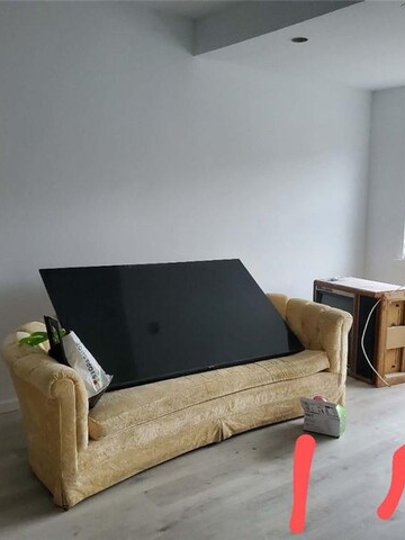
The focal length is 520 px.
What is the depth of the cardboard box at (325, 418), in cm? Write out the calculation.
Edge pixels: (303, 418), (345, 418)
Actual size ~ 22.7 cm
Size in pixels = 345 - 303 = 42 px
Depth = focal length * actual size / size in pixels = 520 * 22.7 / 42 = 281.0 cm
